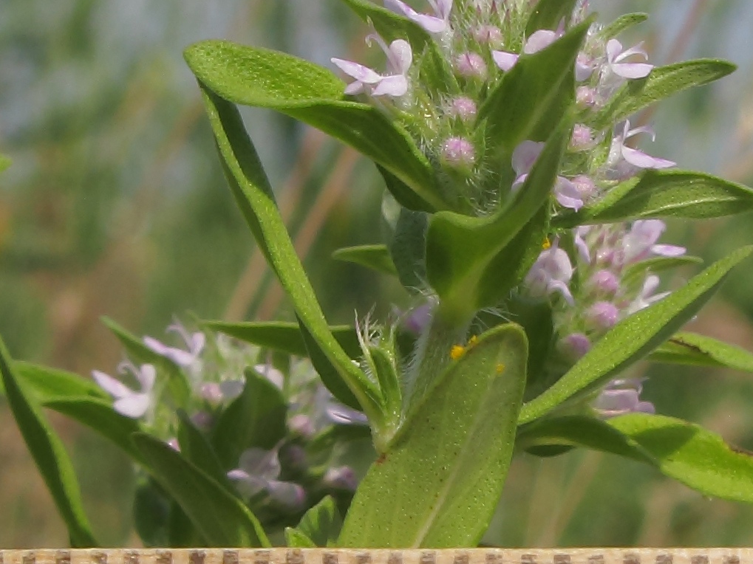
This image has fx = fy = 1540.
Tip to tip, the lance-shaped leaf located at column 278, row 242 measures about 1.4 centimeters.
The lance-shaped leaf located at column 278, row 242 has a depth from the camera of 5.6 centimeters.
